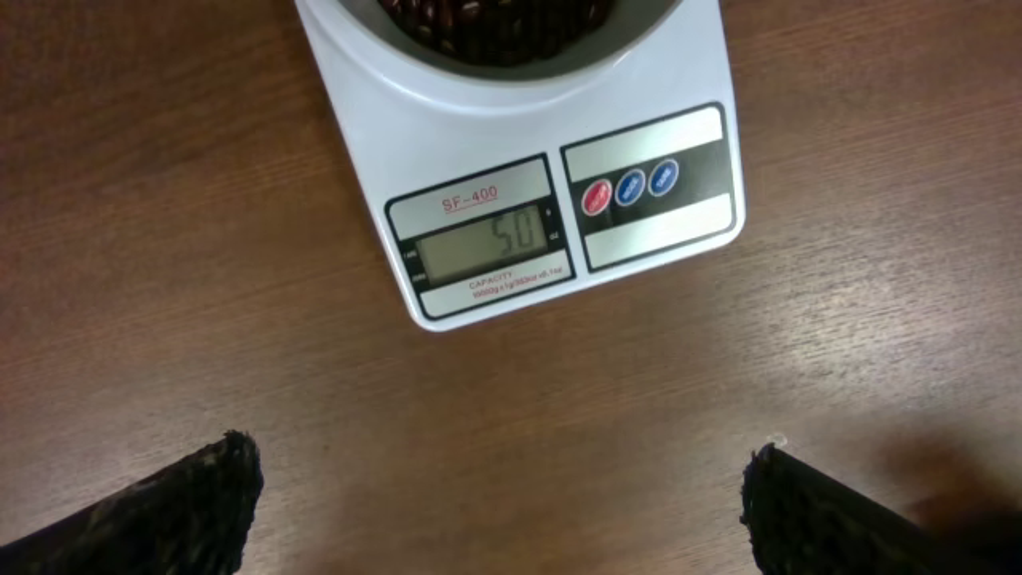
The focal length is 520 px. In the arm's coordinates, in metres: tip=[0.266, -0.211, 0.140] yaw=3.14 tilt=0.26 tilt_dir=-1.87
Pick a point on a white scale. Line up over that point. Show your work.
White scale: at (551, 184)
Going straight down, the gripper lands at: (486, 302)
Gap right in the picture ≈ 0.026 m
Gap up in the picture ≈ 0.050 m
Picture right, in the arm's axes = (cos(yaw), sin(yaw)) = (cos(3.14), sin(3.14)) = (-1.000, 0.002)
Picture up, in the arm's axes = (-sin(yaw), cos(yaw)) = (-0.002, -1.000)
Move = gap right · picture right + gap up · picture up = 0.026 · (-1.000, 0.002) + 0.050 · (-0.002, -1.000) = (-0.026, -0.050) m
Target = tip + move = (0.266, -0.211) + (-0.026, -0.050) = (0.240, -0.261) m
Length of the move = √((-0.026)² + (-0.050)²) = 0.056 m
Lined up already (within 0.02 m)? 0.056 ≥ 0.02, so no
